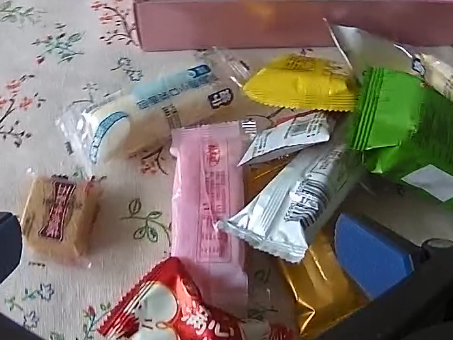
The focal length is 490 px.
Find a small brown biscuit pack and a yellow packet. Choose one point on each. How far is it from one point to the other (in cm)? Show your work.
Small brown biscuit pack: at (60, 214), depth ≈ 24.8 cm
Yellow packet: at (303, 83), depth ≈ 24.8 cm
Difference across the image ≈ 14.5 cm
Depth difference = 24.8 - 24.8 = 0.0 cm
Total distance = √(difference across the image² + depth difference²) = √(14.5² + 0.0²) = 14.5 cm
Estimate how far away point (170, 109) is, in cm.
28.4
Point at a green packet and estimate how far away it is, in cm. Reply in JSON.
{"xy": [423, 142], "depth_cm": 21.4}
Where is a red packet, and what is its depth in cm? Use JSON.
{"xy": [176, 312], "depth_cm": 20.7}
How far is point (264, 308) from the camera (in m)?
0.231
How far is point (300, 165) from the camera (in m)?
0.233
